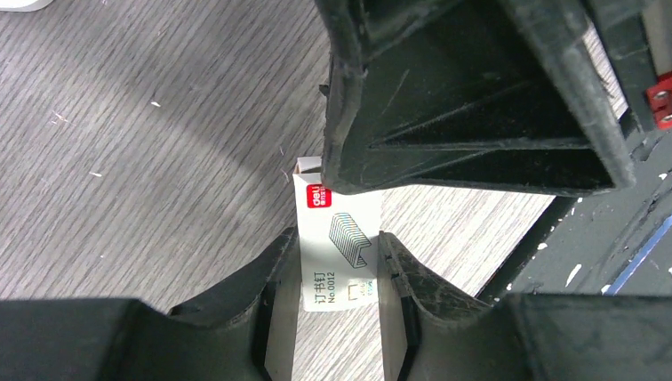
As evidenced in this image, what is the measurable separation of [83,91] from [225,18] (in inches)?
2.24

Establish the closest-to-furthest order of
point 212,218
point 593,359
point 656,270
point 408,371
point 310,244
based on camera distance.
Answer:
point 593,359 < point 408,371 < point 310,244 < point 212,218 < point 656,270

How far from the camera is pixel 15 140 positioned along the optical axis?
136 mm

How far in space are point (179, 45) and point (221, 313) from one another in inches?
4.29

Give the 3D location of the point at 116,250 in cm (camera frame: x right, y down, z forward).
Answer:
(-8.7, 2.4, 15.3)

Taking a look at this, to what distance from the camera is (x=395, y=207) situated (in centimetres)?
17.6

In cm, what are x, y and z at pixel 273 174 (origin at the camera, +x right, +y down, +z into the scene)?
(-2.6, -0.6, 15.9)

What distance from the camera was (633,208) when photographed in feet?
0.677

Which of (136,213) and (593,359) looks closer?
(593,359)

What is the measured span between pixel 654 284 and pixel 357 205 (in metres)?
0.205

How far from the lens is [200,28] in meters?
0.140

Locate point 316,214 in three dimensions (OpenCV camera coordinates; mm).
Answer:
(-7, 8, 133)

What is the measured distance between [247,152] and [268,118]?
16 mm

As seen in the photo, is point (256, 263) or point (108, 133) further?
point (108, 133)

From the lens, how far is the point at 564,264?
205 mm

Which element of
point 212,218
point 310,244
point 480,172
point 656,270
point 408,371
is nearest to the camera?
point 408,371

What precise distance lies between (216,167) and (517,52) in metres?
0.120

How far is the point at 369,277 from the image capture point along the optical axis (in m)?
0.143

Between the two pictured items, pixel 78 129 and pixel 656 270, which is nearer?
pixel 78 129

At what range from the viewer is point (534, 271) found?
0.202 meters

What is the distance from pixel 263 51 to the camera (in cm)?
14.7

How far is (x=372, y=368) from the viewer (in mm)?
195
